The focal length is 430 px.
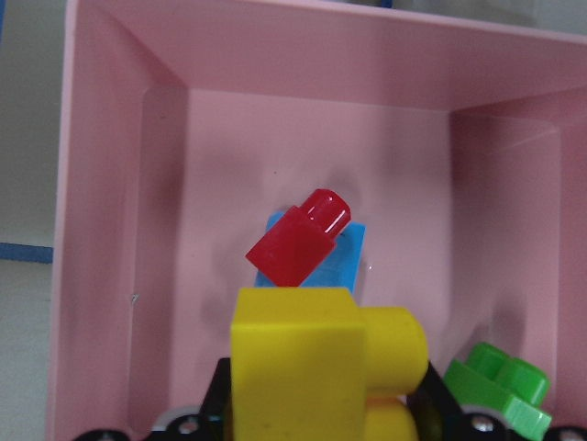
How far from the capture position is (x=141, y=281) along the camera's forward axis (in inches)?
10.20

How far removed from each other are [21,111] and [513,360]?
1.074ft

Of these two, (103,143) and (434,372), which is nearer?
(434,372)

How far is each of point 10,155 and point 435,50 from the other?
24.2 centimetres

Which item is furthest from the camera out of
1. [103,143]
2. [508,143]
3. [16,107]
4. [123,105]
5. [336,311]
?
[508,143]

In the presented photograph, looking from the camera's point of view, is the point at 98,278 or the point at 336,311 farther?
the point at 98,278

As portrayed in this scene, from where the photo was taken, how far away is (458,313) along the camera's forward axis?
0.298 meters

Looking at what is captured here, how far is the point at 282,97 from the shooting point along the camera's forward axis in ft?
0.866

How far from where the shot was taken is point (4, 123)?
0.248 metres

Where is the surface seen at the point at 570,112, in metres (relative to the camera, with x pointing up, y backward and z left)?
(0.071, -0.284, -0.178)

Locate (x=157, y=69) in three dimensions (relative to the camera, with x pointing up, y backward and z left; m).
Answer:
(0.081, -0.232, 0.078)

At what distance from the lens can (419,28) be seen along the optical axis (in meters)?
0.183

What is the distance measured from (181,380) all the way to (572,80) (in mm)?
288

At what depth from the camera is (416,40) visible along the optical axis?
0.193 m

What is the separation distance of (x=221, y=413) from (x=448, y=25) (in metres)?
0.170

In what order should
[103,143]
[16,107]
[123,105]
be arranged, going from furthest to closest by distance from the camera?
[16,107]
[123,105]
[103,143]

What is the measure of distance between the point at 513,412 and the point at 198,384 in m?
0.187

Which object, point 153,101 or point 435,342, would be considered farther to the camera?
point 435,342

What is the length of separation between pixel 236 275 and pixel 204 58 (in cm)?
12.8

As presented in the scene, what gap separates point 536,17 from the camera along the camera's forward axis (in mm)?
291

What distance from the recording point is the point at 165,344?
10.50 inches

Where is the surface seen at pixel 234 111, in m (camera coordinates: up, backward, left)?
(0.065, -0.260, 0.040)

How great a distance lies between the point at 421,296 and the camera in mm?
292
